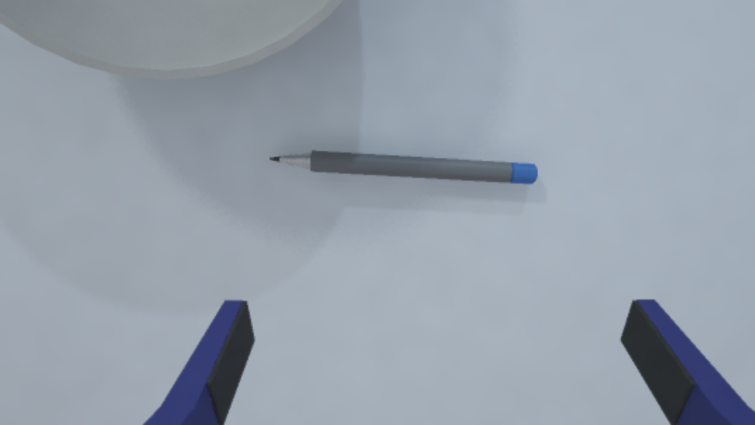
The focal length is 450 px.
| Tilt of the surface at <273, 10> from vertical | 47° |
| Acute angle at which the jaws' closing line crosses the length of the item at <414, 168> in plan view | 4° |
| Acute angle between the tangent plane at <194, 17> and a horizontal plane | 39° |
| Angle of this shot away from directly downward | 13° |
